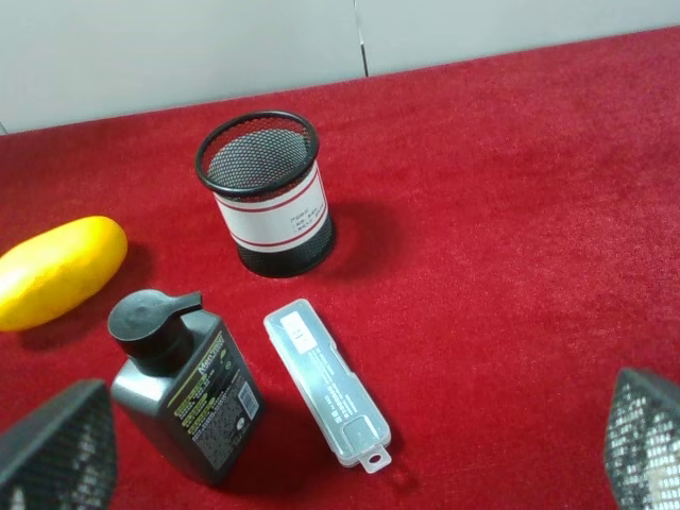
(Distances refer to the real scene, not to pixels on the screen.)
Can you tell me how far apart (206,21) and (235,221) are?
0.27m

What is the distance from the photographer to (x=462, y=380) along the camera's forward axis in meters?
0.42

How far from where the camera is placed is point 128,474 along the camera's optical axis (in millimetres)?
416

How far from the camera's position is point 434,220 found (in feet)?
1.70

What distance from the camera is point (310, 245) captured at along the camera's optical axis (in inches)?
19.30

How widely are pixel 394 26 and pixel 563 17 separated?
16.7 cm

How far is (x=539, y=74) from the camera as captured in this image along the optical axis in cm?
61.9

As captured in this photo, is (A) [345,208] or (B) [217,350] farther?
(A) [345,208]

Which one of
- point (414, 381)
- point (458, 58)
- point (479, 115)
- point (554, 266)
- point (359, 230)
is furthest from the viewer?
point (458, 58)

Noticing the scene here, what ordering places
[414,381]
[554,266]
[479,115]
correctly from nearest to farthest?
[414,381] < [554,266] < [479,115]

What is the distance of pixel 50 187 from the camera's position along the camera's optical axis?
0.62m

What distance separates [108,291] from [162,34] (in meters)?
0.27

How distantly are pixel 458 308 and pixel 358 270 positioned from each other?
0.274 ft

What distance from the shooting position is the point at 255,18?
2.077ft

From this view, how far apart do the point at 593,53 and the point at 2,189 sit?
1.914 ft

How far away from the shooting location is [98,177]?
0.62 m

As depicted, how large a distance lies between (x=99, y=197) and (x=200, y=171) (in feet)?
0.64

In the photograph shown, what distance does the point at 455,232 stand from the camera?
1.660 ft

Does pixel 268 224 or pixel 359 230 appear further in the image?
pixel 359 230

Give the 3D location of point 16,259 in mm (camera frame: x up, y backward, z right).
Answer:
(-3, -480, -239)

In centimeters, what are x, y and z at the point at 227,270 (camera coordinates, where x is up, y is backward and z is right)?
(-1.2, -51.7, -9.2)

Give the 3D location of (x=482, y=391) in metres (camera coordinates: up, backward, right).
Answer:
(-0.087, -0.414, 0.089)

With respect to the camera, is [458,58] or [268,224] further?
[458,58]
